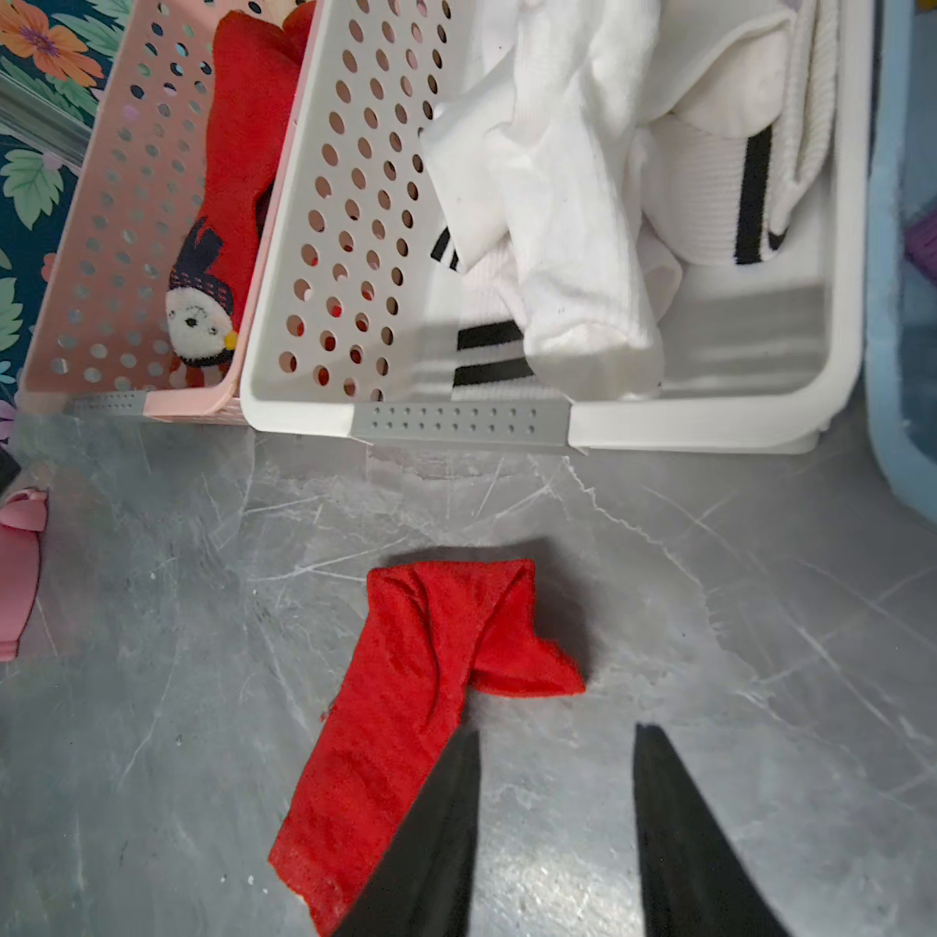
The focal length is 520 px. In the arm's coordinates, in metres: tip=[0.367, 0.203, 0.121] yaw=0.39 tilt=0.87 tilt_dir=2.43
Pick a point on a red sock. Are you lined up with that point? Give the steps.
Red sock: at (432, 674)
Going straight down, the gripper lands at: (688, 690)
Error right in the picture ≈ -0.101 m
Error up in the picture ≈ 0.001 m
Picture right, in the arm's axes = (cos(yaw), sin(yaw)) = (cos(0.39), sin(0.39)) = (0.925, 0.380)
Picture up, in the arm's axes = (-sin(yaw), cos(yaw)) = (-0.380, 0.925)
Move = error right × picture right + error up × picture up = -0.101 × (0.925, 0.380) + 0.001 × (-0.380, 0.925) = (-0.094, -0.037) m
Target = tip + move = (0.367, 0.203) + (-0.094, -0.037) = (0.273, 0.166) m
Length of the move = √((-0.094)² + (-0.037)²) = 0.101 m
Lined up (within 0.02 m)? 0.101 ≥ 0.02, so no
